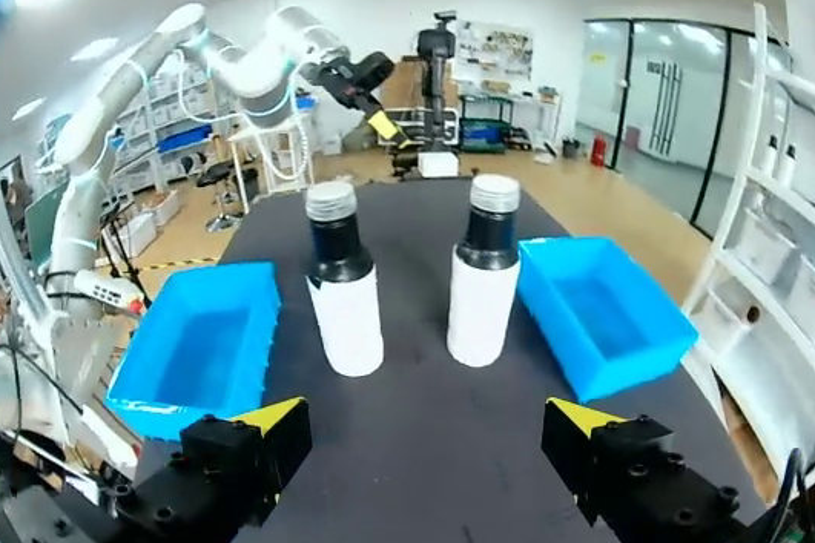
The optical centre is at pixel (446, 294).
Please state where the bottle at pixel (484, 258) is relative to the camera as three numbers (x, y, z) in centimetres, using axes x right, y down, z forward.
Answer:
(3.7, -2.8, 27.8)
